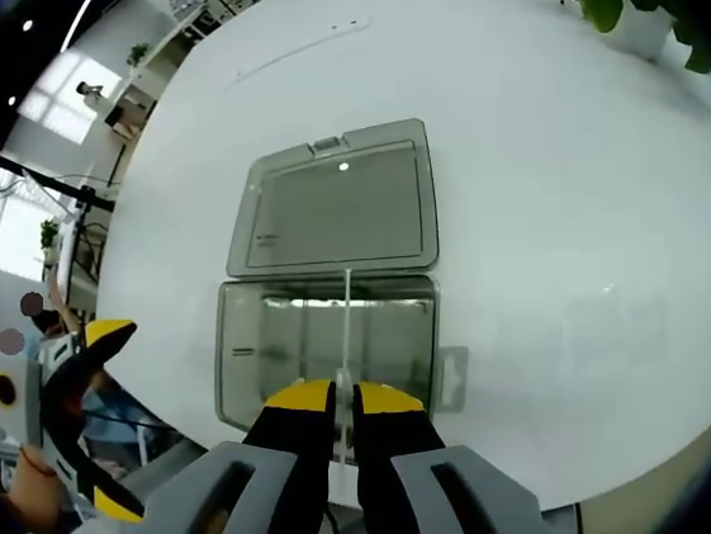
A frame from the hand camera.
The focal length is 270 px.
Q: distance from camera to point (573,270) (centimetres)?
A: Approx. 14.0 cm
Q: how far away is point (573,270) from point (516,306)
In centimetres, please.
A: Approx. 5.1 cm
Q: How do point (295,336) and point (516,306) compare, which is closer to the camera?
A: Point (516,306)
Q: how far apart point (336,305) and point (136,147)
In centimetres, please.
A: Approx. 82.4 cm
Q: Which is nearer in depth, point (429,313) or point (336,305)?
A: Point (429,313)
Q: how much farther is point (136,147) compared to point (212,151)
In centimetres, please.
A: Approx. 22.2 cm
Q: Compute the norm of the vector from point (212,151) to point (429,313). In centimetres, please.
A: Approx. 35.6 cm
